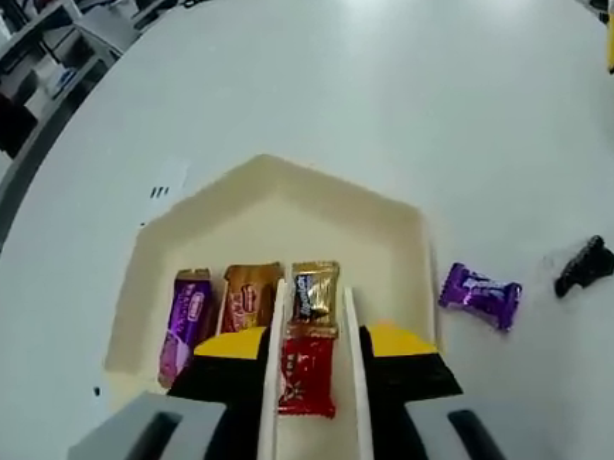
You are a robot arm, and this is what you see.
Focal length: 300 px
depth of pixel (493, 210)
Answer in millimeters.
155mm
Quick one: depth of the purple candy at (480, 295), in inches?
5.1in
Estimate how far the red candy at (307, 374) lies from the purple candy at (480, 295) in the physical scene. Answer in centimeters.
9.4cm
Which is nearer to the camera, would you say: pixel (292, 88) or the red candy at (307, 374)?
the red candy at (307, 374)
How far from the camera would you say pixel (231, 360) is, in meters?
0.086m
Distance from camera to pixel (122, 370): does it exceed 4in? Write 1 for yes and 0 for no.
1
